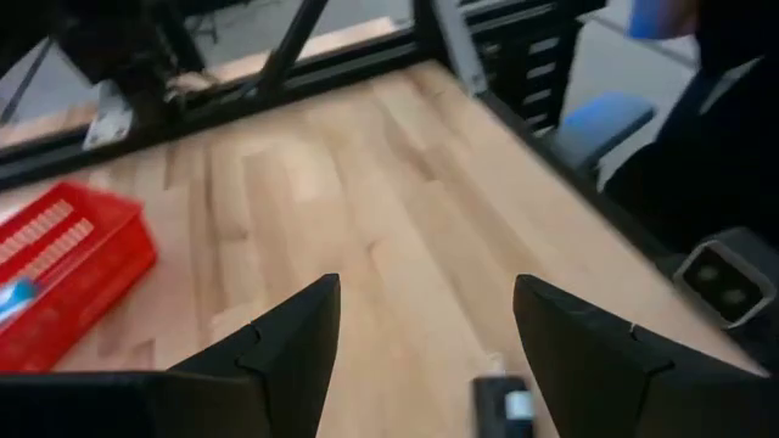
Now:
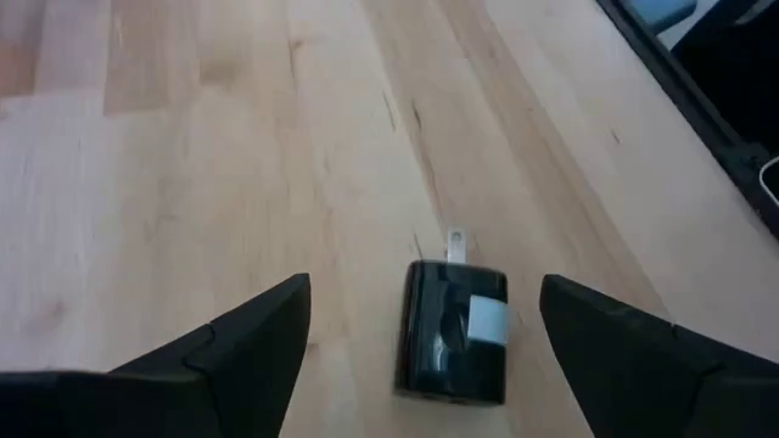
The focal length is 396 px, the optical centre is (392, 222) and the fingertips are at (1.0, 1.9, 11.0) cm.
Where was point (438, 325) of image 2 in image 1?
[494, 416]
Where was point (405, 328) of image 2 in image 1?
[480, 425]
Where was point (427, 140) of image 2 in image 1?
[465, 295]
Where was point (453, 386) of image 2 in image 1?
out of view
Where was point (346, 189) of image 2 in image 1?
[419, 333]
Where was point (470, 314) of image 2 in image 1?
[508, 403]
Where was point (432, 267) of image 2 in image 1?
[486, 380]
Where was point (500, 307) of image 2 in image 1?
[525, 395]
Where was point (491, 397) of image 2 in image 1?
out of view
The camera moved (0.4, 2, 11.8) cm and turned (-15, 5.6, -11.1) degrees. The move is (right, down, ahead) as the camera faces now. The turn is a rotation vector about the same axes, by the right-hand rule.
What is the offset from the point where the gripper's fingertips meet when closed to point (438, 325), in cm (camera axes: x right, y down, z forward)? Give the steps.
In image 1: (494, 416)
Lens distortion: small
With the camera's turn undone = (494, 416) rotated by (15, -5.6, 11.1) degrees = (421, 309)
Parallax in x = 421 - 438 = -17 px
Pixels from centre = 421 - 392 = 29 px
Depth = (focal length * move right - pixels from centre * move ahead) / parallax = (396 * 0.4 - 29 * 11.8) / (-17) = (158.4 - 342.2) / (-17) = -183.8 / (-17) = 10.8 cm
Right of the camera = (x - centre x) * depth / focal length = (438 - 392) * 10.8 / 396 = 1.3 cm
Down from the camera = (y - centre y) * depth / focal length = (325 - 222) * 10.8 / 396 = 2.8 cm
Offset = (right, down, depth) - fingertips = (1.3, 2.8, 10.8) - (1.0, 1.9, 11.0) = (0.3, 0.9, -0.2) cm
Between the fingers? yes
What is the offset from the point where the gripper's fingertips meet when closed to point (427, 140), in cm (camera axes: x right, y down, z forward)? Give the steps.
In image 1: (465, 295)
Lens distortion: small
With the camera's turn undone = (465, 295) rotated by (15, -5.6, 11.1) degrees = (420, 199)
Parallax in y = 199 - 140 = 59 px
Pixels from centre = 199 - 222 = -23 px
Depth = (focal length * move down - pixels from centre * move ahead) / parallax = (396 * 2 - (-23) * 11.8) / 59 = (792 - (-271.4)) / 59 = 1063.4 / 59 = 18.0 cm
Right of the camera = (x - centre x) * depth / focal length = (427 - 392) * 18.0 / 396 = 1.6 cm
Down from the camera = (y - centre y) * depth / focal length = (140 - 222) * 18.0 / 396 = -3.7 cm
Offset = (right, down, depth) - fingertips = (1.6, -3.7, 18.0) - (1.0, 1.9, 11.0) = (0.6, -5.6, 7.0) cm
Between the fingers? no
